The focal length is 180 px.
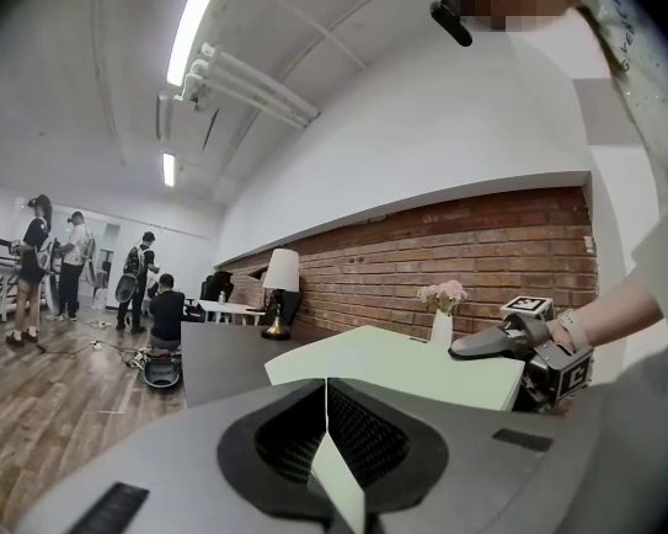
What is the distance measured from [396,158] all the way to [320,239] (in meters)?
0.781

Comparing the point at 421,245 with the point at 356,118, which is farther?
the point at 356,118

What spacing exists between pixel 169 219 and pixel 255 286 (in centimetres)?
369.6

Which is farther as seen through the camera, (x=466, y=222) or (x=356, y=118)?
(x=356, y=118)

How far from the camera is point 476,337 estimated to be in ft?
0.668

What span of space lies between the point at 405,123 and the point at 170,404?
2.504 meters

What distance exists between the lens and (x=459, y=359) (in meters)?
0.197

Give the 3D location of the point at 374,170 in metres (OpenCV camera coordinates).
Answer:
(0.227, -0.542, 0.983)

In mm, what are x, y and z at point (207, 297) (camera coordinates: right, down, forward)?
(-1827, 410, 2337)

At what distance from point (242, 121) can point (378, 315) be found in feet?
10.222

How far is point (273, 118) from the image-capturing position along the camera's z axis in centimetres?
211.0

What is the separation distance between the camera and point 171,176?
2813mm

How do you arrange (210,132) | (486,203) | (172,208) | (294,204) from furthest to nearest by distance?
(172,208), (210,132), (294,204), (486,203)

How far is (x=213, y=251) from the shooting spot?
4418 mm

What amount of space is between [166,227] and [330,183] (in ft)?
15.553

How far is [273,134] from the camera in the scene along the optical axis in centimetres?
238.6

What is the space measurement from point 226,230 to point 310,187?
3.143 meters

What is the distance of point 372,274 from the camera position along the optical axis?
1.019m

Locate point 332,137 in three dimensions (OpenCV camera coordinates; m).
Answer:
(-0.003, -1.076, 1.391)

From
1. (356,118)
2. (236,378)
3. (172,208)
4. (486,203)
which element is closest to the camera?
(236,378)

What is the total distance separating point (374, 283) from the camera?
995 mm

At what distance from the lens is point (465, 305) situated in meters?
0.649

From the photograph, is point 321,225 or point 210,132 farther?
point 210,132
